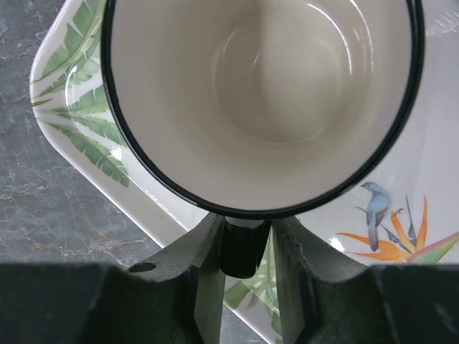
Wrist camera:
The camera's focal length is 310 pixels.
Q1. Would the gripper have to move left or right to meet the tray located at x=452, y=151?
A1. I'd say right.

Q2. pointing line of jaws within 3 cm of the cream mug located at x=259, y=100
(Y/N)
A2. N

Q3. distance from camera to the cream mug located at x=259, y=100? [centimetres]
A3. Depth: 13.5 cm.

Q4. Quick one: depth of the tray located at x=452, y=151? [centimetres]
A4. The depth is 17.0 cm.

